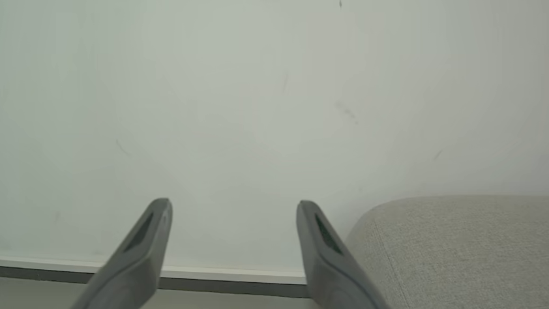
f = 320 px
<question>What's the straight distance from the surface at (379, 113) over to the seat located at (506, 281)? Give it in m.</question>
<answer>0.329 meters</answer>
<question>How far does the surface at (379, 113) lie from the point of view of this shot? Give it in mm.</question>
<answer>570 millimeters</answer>
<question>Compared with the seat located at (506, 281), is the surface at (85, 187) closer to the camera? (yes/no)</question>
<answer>No</answer>
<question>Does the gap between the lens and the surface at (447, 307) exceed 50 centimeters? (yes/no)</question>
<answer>No</answer>
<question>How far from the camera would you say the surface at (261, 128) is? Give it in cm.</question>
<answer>58.8 centimeters</answer>
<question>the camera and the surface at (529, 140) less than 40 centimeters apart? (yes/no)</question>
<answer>No</answer>
